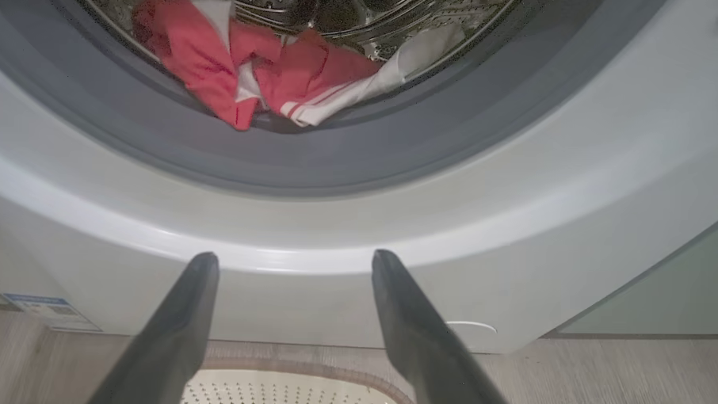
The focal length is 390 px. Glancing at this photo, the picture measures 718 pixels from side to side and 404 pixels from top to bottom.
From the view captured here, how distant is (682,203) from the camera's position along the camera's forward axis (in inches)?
11.04

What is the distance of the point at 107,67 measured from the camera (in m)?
0.24

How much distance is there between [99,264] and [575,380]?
2.074ft

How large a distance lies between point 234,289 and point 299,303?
2.66 inches

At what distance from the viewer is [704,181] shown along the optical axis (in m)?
0.26

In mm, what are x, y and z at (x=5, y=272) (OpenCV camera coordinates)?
(-339, 66, 325)

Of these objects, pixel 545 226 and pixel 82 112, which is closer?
pixel 82 112

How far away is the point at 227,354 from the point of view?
49.5cm

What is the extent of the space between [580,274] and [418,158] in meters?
0.20

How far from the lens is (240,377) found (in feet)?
1.22

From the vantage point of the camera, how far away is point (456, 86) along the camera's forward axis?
27.0 cm

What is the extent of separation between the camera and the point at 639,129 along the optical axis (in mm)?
249

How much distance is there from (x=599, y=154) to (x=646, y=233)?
0.09 metres

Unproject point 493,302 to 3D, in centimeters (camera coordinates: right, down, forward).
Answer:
(13.2, 9.9, 39.6)

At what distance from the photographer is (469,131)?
250 millimetres

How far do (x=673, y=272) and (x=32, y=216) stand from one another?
1.823ft

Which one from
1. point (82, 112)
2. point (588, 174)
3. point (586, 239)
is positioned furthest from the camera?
point (586, 239)

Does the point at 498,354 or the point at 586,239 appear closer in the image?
the point at 586,239

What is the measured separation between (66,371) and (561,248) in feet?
1.96

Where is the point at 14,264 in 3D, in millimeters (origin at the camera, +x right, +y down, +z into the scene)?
(-313, 54, 310)

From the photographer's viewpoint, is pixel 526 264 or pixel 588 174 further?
pixel 526 264

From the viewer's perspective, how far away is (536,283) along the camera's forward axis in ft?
1.20

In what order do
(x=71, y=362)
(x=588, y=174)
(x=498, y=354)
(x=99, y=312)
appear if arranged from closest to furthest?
(x=588, y=174) → (x=99, y=312) → (x=71, y=362) → (x=498, y=354)
